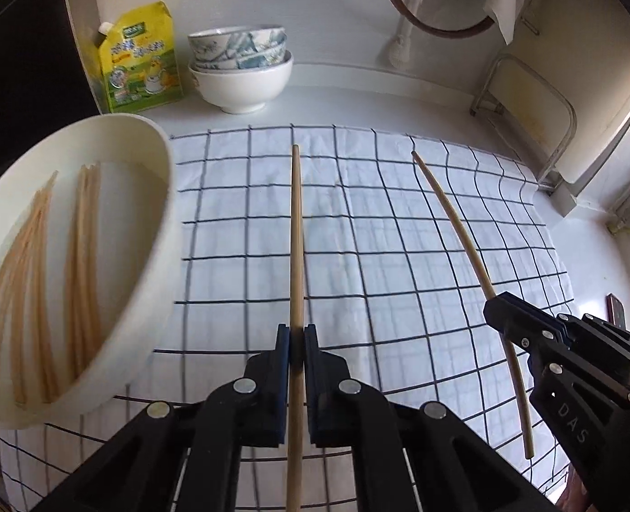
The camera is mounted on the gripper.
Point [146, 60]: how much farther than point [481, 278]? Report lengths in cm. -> 12.5 cm
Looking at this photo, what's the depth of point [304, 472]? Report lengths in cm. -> 14.3 cm
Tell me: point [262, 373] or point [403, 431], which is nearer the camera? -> point [403, 431]
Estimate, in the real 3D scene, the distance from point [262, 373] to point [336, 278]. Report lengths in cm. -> 14.1 cm
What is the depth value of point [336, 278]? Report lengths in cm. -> 22.0 cm
